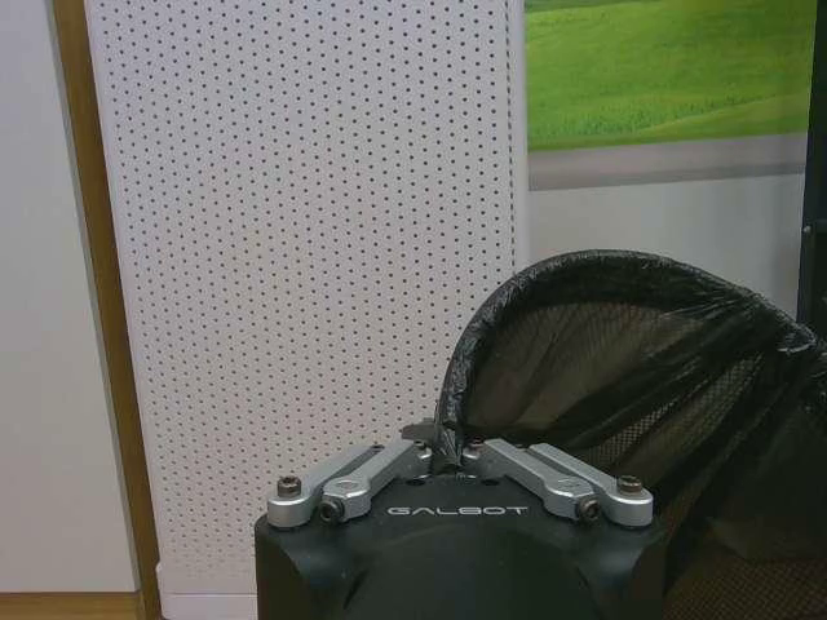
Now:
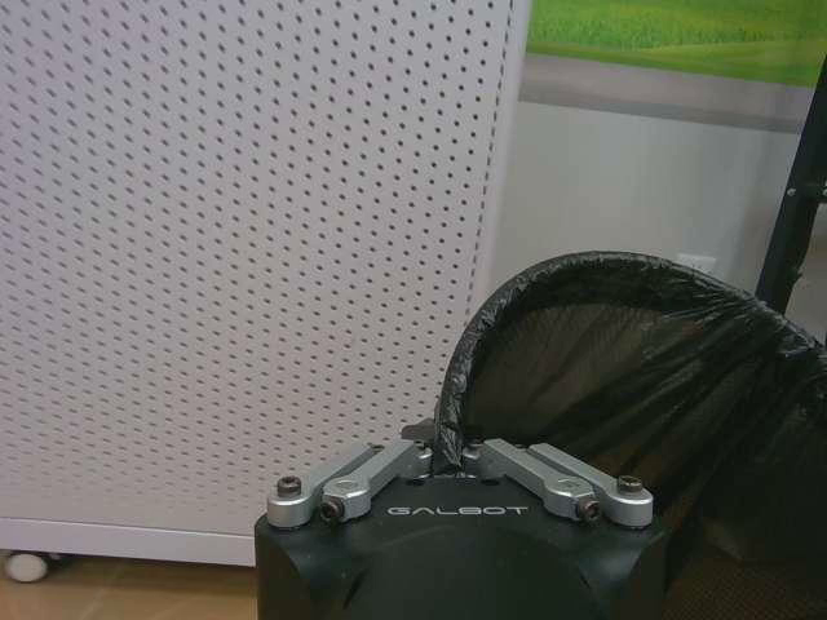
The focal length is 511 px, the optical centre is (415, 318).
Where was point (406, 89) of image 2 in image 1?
[441, 227]
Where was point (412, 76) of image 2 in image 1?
[444, 217]
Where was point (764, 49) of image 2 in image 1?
[754, 109]
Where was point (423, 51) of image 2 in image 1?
[449, 198]
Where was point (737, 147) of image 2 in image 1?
[749, 196]
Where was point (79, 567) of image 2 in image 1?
out of view
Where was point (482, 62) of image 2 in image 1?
[497, 198]
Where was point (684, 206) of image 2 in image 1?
[710, 255]
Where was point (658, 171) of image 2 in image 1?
[678, 228]
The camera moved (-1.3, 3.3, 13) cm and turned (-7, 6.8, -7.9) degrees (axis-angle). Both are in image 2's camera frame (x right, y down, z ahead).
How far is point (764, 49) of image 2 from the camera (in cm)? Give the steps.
Same point in image 1: (754, 109)
Lens distortion: small
Without the rotation = (754, 109) rotated by (7, -6.8, 7.9) degrees = (716, 95)
Parallax in x = 716 - 764 = -48 px
Pixels from centre = 716 - 415 = 301 px
Depth = (focal length · move right - pixels from centre · move ahead) / parallax = (511 · (-1.3) - 301 · 13) / (-48) = (-664.3 - 3913) / (-48) = -4577.3 / (-48) = 95.4 cm
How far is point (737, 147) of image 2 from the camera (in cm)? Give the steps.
Same point in image 1: (749, 196)
Lens distortion: small
Without the rotation = (749, 196) rotated by (7, -6.8, 7.9) degrees = (694, 181)
Parallax in x = 694 - 737 = -43 px
Pixels from centre = 694 - 415 = 279 px
Depth = (focal length · move right - pixels from centre · move ahead) / parallax = (511 · (-1.3) - 279 · 13) / (-43) = (-664.3 - 3627) / (-43) = -4291.3 / (-43) = 99.8 cm
